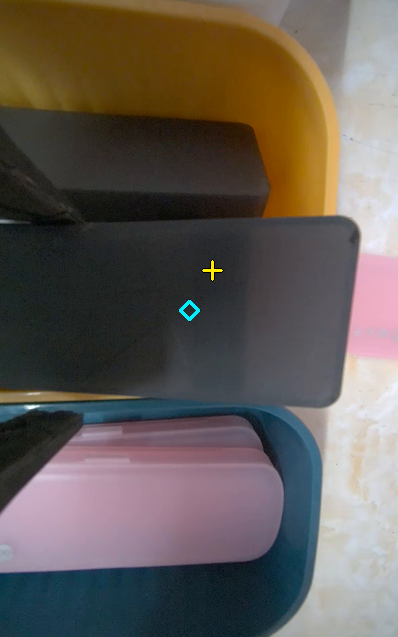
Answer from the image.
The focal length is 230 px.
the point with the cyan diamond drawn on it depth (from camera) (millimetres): 84
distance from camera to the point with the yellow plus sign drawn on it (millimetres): 81
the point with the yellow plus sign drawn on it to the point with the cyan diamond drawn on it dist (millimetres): 16
